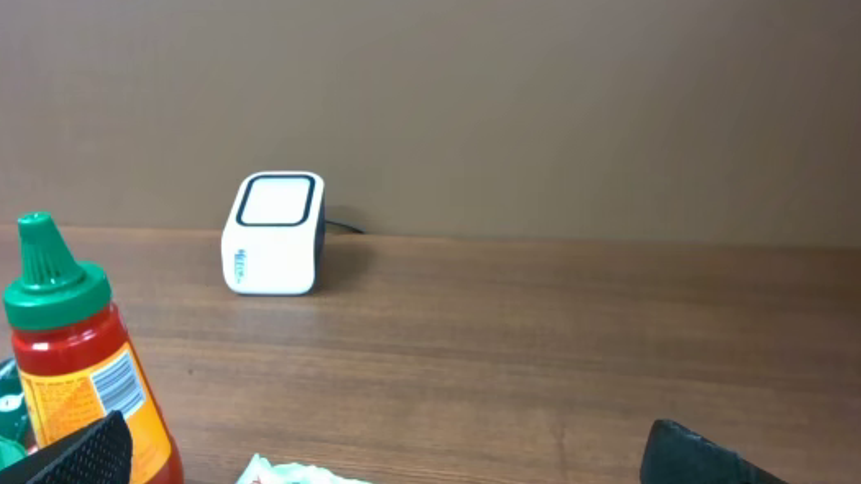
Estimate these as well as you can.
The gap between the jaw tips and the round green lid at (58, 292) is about 18.6 cm.
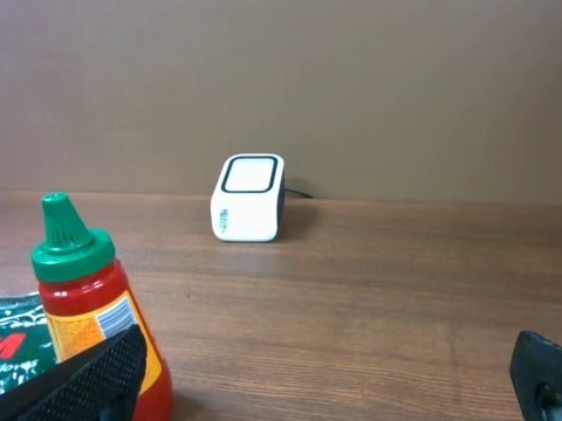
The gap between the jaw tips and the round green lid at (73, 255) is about 17.9 cm.
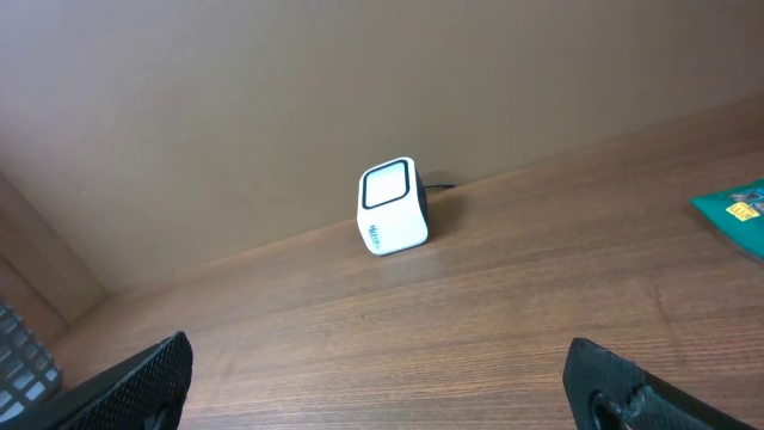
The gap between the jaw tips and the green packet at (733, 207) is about 37.6 cm.
